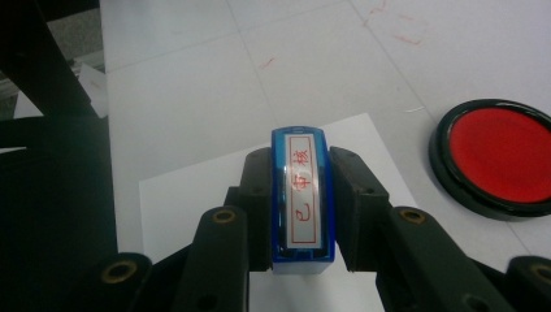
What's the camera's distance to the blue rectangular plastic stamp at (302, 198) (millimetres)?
86 millimetres

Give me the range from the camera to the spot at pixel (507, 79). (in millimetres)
183 millimetres

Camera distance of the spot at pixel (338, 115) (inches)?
7.1 inches

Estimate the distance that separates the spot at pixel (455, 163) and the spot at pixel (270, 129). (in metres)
0.105 metres

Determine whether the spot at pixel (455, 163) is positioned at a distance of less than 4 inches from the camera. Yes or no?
No

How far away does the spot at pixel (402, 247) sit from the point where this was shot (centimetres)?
6.2 centimetres

